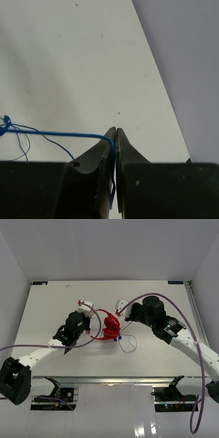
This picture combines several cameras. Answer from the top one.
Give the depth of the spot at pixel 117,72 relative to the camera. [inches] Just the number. 19.1
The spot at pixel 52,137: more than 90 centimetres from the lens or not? no
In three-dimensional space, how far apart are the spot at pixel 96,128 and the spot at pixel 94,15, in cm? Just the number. 29.0
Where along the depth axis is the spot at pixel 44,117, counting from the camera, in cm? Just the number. 36.7
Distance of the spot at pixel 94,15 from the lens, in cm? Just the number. 46.8
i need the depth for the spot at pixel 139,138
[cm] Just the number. 49.9
